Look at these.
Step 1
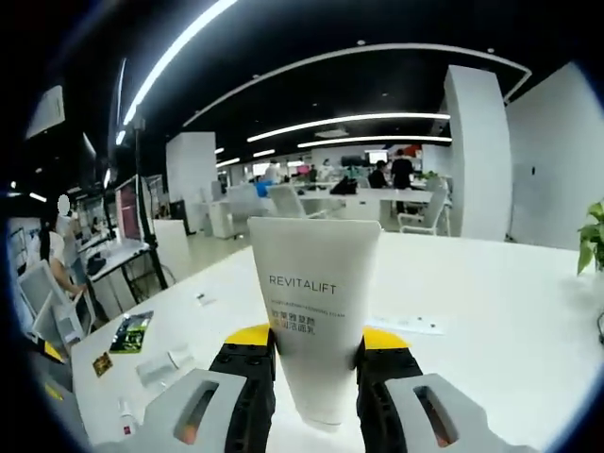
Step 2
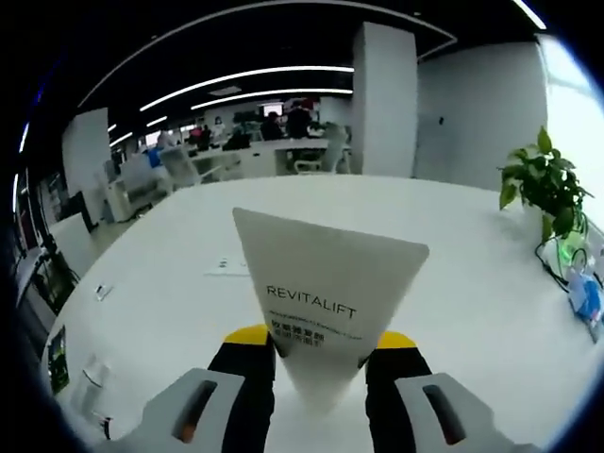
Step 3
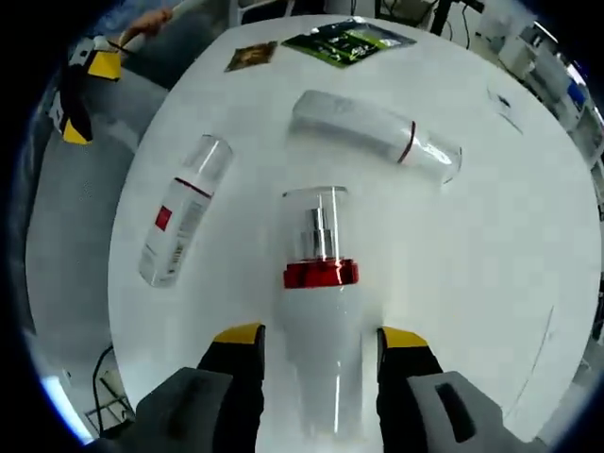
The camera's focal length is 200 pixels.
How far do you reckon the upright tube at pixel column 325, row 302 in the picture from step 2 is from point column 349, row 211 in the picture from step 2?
They're about 0.46 m apart.

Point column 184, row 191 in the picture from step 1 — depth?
I'd estimate 3.68 m.

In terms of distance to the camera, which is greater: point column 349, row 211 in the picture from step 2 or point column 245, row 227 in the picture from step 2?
It's point column 349, row 211 in the picture from step 2.

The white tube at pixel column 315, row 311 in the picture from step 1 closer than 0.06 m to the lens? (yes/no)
No.

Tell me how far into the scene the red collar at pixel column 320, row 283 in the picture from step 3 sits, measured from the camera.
It's roughly 0.09 m from the lens.

